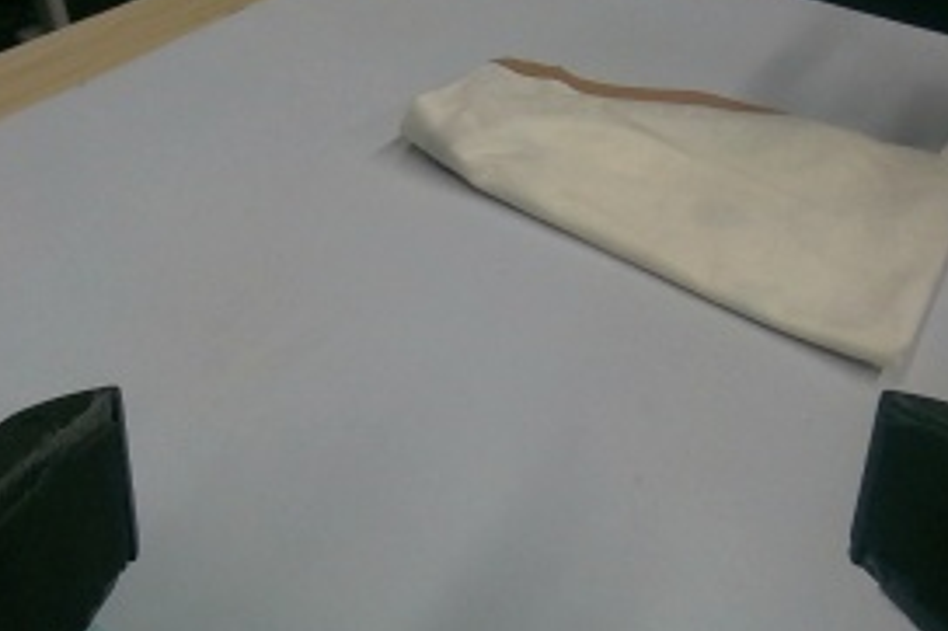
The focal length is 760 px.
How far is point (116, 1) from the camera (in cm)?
192.1
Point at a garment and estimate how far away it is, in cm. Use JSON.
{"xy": [705, 193], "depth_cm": 34.5}
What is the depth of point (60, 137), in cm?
35.2
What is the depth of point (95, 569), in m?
0.080
